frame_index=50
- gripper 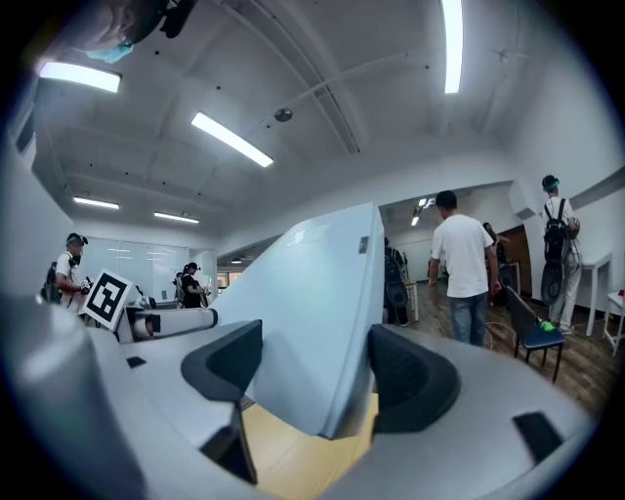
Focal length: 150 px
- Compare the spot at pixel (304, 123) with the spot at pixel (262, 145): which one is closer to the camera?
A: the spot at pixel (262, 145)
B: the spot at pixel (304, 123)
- B
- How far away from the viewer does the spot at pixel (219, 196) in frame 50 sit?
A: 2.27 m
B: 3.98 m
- B
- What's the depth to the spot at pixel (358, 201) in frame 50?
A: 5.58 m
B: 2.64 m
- B
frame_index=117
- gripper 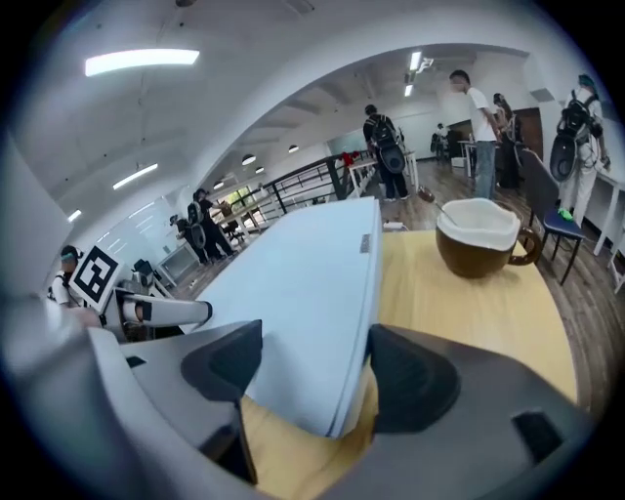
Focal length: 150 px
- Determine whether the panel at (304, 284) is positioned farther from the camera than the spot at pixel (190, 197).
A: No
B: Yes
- A
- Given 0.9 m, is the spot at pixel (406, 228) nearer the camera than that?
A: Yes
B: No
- B
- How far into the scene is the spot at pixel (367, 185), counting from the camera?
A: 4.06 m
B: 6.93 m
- A
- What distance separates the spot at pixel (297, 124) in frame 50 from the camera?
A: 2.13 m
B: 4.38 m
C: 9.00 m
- A
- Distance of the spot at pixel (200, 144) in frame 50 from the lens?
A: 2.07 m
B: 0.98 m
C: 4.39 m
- A
